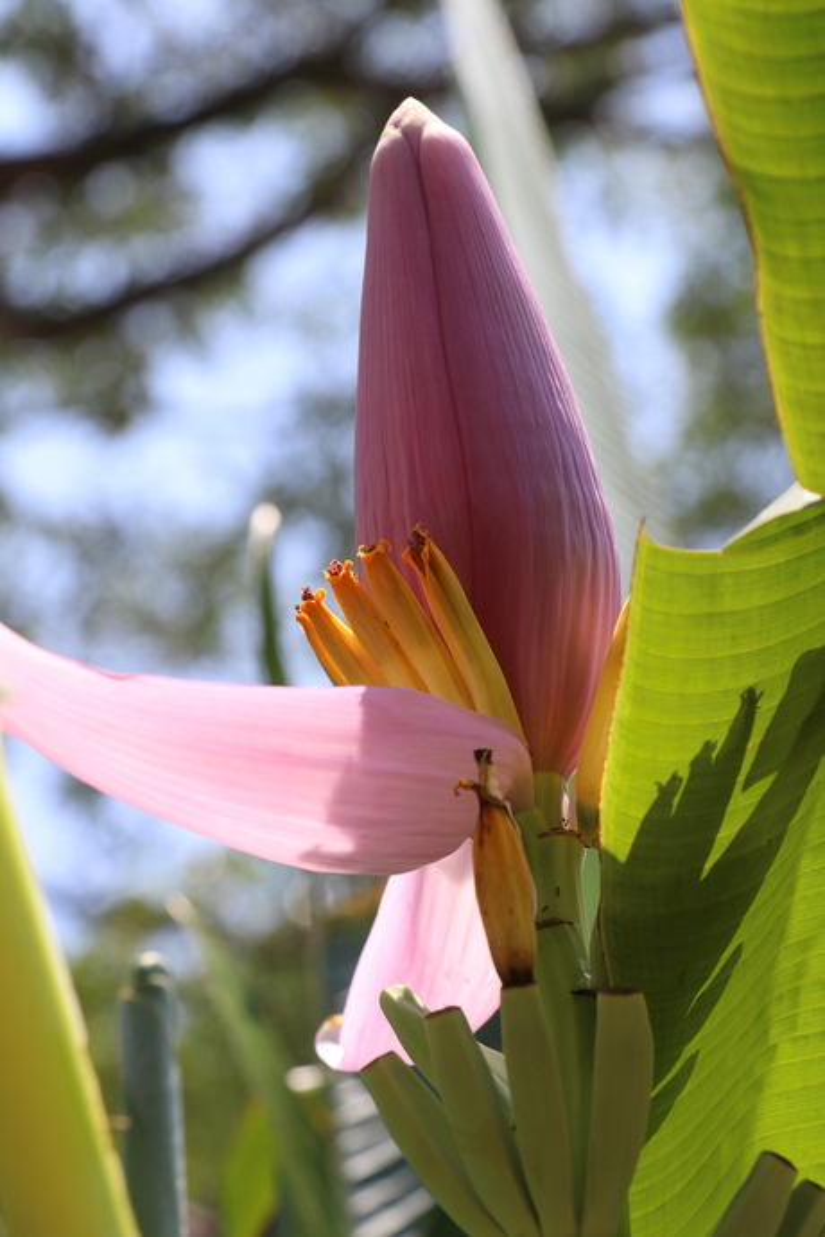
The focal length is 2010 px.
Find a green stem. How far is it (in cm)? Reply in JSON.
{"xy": [564, 956], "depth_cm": 38.1}
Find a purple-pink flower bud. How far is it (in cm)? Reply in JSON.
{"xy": [479, 427], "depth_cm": 40.6}
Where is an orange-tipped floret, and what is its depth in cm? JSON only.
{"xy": [503, 879], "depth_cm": 35.0}
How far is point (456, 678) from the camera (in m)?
0.41
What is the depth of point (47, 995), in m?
0.26
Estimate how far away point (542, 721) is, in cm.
40.9
